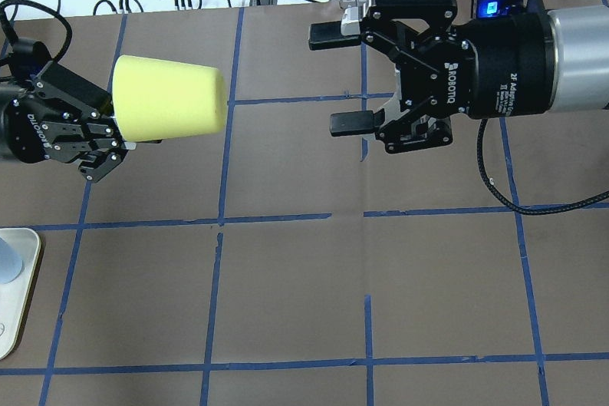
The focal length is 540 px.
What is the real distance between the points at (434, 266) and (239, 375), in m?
0.34
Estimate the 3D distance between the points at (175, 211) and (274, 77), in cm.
31.4
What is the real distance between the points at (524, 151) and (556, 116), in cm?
9.8
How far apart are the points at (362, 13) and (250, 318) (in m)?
0.57
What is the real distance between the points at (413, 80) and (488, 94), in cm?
5.9
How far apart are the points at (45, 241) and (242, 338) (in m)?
0.39
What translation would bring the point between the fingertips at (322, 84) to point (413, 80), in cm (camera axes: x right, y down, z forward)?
7.0, 0.1, -1.9
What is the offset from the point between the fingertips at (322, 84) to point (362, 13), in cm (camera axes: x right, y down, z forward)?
3.1, -3.3, -6.1
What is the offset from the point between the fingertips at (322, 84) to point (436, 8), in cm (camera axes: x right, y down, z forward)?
7.9, -3.2, -7.3
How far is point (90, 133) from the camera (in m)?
0.51
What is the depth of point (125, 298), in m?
0.84
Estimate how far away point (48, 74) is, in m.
0.46
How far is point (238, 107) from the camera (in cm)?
97.7
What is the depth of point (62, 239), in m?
0.90
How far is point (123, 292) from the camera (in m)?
0.85
